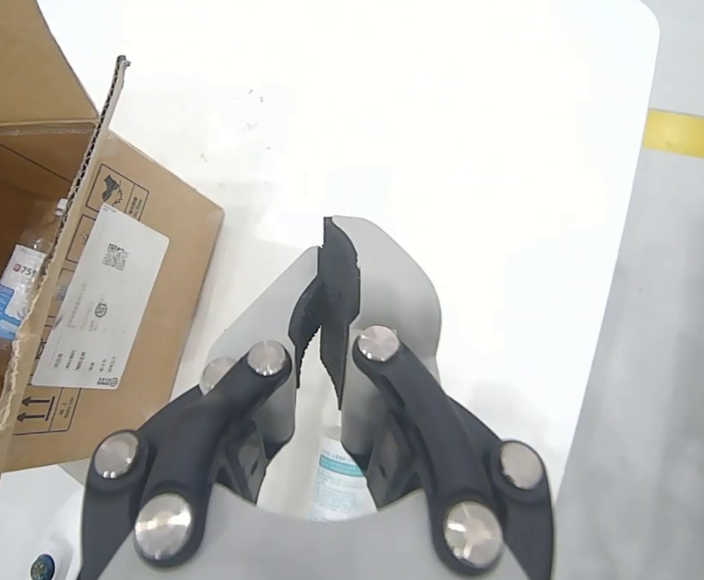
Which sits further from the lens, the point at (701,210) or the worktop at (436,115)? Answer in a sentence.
The point at (701,210) is farther.
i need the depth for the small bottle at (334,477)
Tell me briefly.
Around 32.9 cm.
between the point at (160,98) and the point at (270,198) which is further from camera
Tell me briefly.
The point at (160,98), I'd say.
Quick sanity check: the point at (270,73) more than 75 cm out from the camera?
No
